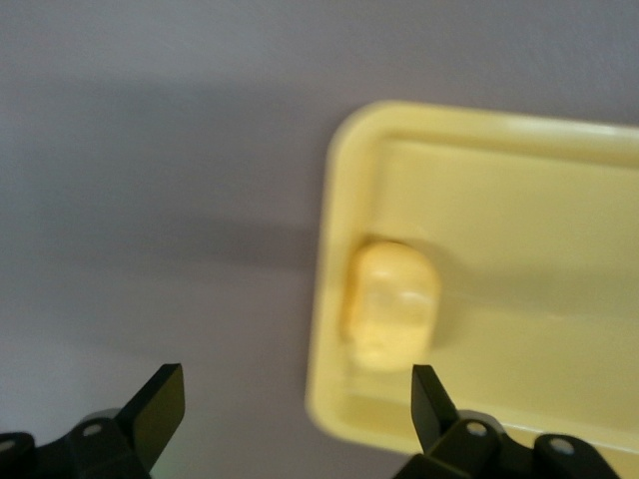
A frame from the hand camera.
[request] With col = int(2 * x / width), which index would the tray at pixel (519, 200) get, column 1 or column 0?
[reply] column 1
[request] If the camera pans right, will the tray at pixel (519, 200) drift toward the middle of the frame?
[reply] yes
